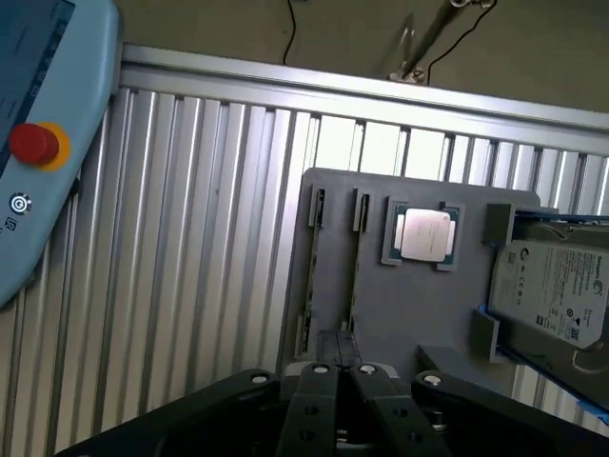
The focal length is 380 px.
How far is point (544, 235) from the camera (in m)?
0.260
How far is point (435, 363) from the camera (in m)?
0.289
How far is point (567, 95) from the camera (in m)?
1.184
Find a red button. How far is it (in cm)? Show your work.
Pixel: (32, 143)
Opposite edges: (33, 124), (33, 165)
Apparent size = 165 - 124 = 41 px
True size: about 2.9 cm
Depth = focal length * true size / apparent size = 380 * 2.9 / 41 = 26.9 cm
